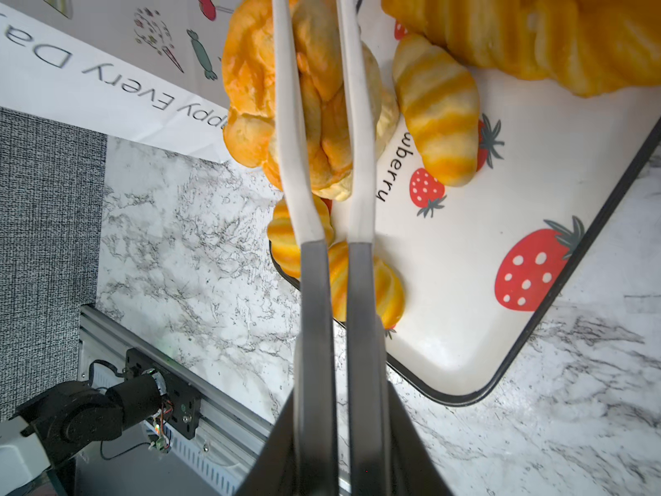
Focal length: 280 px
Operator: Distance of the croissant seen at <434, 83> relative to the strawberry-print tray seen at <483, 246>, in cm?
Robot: 13.2 cm
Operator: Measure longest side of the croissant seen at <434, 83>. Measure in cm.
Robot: 12.7 cm
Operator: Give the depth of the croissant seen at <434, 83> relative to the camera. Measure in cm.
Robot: 22.2 cm
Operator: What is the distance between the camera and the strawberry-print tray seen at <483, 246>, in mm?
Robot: 237 mm
